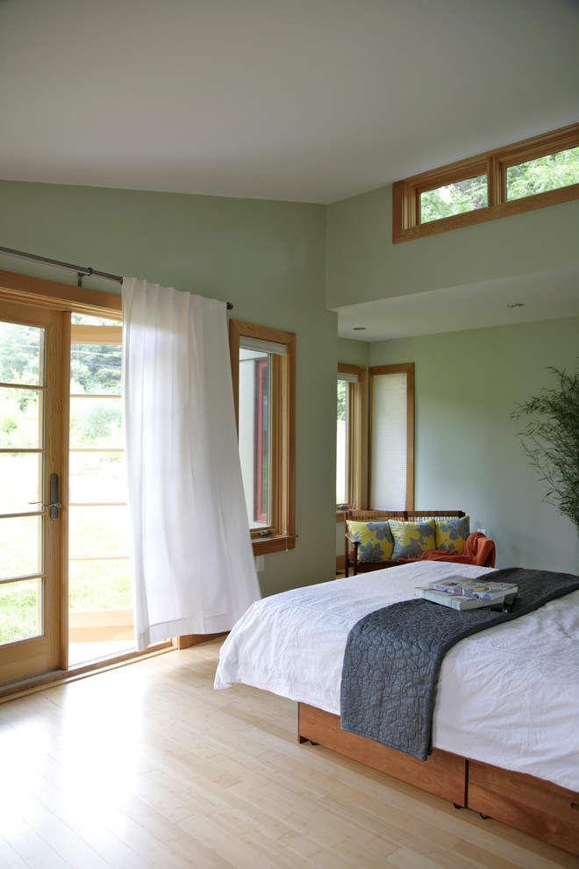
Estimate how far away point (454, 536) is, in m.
5.30
